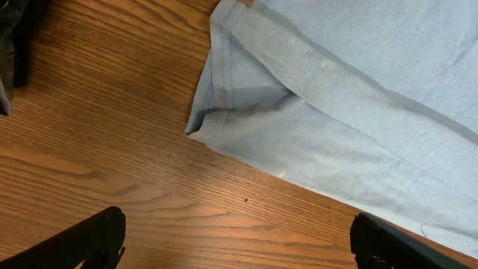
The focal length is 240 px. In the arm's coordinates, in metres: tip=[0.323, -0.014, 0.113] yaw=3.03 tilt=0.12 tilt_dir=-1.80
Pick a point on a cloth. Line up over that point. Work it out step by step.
Cloth: pixel (317, 107)
Spot straight below the gripper: (237, 128)
Error right in the picture: about 0.065 m
Error up in the picture: about 0.020 m
Picture right, in the arm's axes = (cos(yaw), sin(yaw)) = (cos(3.03), sin(3.03)) = (-0.994, 0.111)
Picture up, in the arm's axes = (-sin(yaw), cos(yaw)) = (-0.111, -0.994)
Move = error right * picture right + error up * picture up = 0.065 * (-0.994, 0.111) + 0.020 * (-0.111, -0.994) = (-0.067, -0.013) m
Target = tip + move = (0.323, -0.014) + (-0.067, -0.013) = (0.256, -0.027) m
Length of the move = sqrt((-0.067)^2 + (-0.013)^2) = 0.068 m
Lined up already (within 0.02 m)? 0.068 >= 0.02, so no
